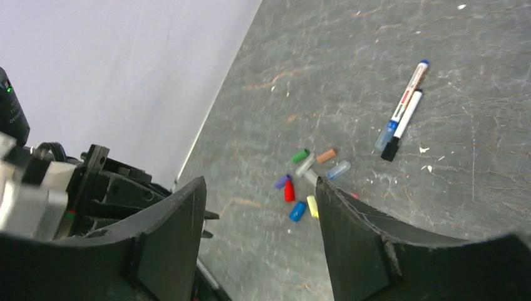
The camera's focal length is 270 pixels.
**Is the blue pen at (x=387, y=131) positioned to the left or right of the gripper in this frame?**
right

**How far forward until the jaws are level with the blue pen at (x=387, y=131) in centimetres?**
17.5

